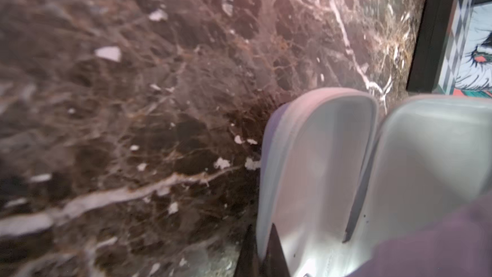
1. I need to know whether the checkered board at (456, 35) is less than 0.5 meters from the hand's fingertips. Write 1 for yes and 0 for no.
1
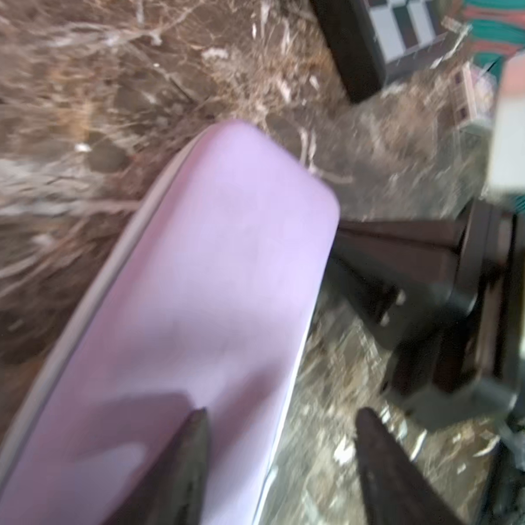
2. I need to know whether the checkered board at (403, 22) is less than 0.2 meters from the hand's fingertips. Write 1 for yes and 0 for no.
0
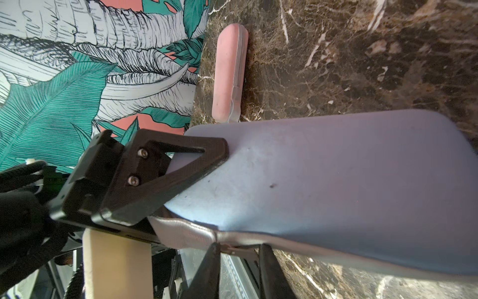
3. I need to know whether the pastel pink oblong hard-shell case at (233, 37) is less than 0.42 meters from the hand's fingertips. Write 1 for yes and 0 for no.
1
